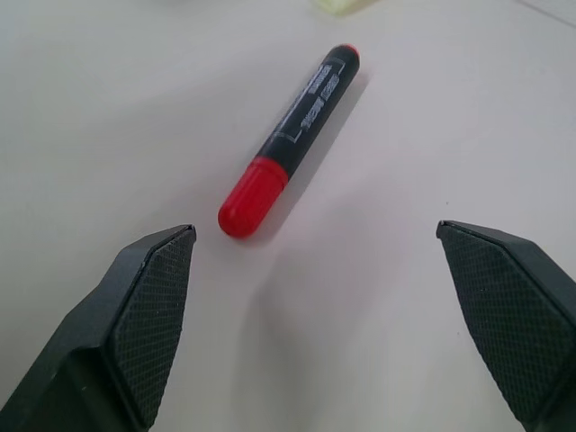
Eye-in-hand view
The photo places point 116,417 at a depth of 61 millimeters.
Looking through the camera, point 233,203 is about 137 millimeters away.
Going straight from point 297,106 to point 248,301 covers 88 millimeters.
Point 341,108 lies at roughly 185 millimeters from the camera.
Point 248,301 is at a depth of 132 millimeters.
Seen from the camera, point 309,329 lies at a depth of 129 millimeters.
From where the picture was taken, point 297,106 is about 161 millimeters away.
